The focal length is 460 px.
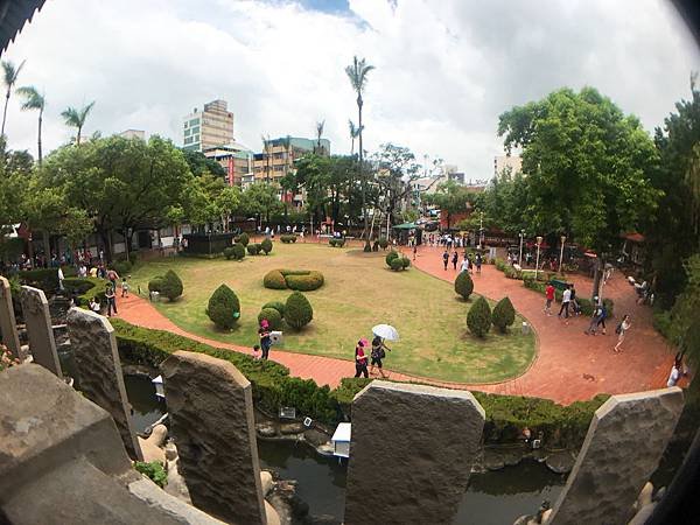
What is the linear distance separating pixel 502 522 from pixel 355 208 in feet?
137

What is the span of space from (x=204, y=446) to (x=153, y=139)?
25.8 meters

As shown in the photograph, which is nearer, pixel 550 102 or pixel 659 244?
pixel 659 244

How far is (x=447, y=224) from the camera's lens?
5209 cm

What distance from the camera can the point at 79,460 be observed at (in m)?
3.17

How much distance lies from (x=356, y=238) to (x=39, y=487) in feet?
143

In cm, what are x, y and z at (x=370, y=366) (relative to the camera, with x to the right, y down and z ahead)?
(57, 293, 1298)

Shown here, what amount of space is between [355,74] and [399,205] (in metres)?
13.3

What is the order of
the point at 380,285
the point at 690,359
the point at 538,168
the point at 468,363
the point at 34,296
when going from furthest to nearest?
1. the point at 380,285
2. the point at 538,168
3. the point at 468,363
4. the point at 34,296
5. the point at 690,359

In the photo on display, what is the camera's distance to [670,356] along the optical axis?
13.3 meters

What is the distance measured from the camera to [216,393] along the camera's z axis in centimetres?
548

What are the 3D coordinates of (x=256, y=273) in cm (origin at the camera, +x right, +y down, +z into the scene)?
(-515, 61, 2534)

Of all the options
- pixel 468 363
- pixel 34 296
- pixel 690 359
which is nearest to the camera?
pixel 690 359

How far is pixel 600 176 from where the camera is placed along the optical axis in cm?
1492

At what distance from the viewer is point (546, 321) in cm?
1744

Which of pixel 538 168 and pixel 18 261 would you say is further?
pixel 18 261

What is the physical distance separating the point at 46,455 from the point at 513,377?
38.1 ft

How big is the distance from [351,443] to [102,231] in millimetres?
27186

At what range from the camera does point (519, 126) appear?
63.8 feet

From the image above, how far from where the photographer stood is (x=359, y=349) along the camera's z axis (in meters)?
11.6

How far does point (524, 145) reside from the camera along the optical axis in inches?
771

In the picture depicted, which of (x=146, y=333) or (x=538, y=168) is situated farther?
(x=538, y=168)

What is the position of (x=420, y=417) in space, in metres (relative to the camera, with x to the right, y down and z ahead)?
(0.78, 1.71, 5.09)
